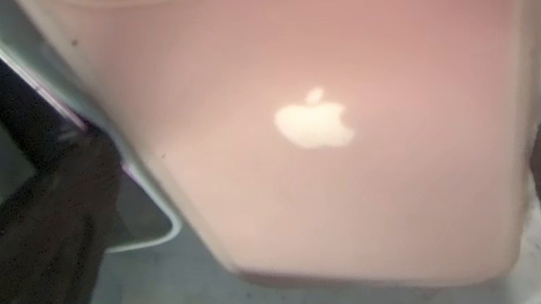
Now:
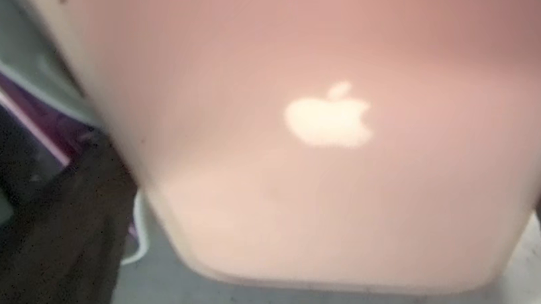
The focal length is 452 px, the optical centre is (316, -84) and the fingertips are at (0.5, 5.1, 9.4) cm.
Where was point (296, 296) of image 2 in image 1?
[312, 292]
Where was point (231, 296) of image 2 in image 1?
[246, 292]
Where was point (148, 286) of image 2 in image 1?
[168, 282]
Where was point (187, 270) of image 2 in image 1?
[218, 268]
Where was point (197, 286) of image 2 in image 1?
[214, 281]
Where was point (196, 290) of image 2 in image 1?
[213, 285]
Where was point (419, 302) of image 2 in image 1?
[427, 297]
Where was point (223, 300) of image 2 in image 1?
[239, 295]
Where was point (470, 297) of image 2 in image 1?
[478, 290]
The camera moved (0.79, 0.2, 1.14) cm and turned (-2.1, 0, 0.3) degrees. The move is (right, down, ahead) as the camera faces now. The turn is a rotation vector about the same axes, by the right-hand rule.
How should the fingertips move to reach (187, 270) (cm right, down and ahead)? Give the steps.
Same point in image 1: (218, 268)
Lens distortion: small
With the camera's turn undone = (218, 268) rotated by (2.1, 0, -0.3) degrees = (222, 243)
Parallax in x = 222 − 187 = 35 px
Pixels from centre = 222 − 316 = -94 px
Depth = (focal length × move right − pixels from centre × move ahead) / parallax = (452 × 0.79 − (-94) × 1.14) / 35 = (357.08 − (-107.16)) / 35 = 464.24 / 35 = 13.3 cm
Right of the camera ≈ -3.8 cm
Down from the camera ≈ 9.8 cm
Offset = (right, down, depth) − fingertips = (-3.8, 9.8, 13.3) − (0.5, 5.1, 9.4) = (-4.3, 4.7, 3.9) cm
Between the fingers? no
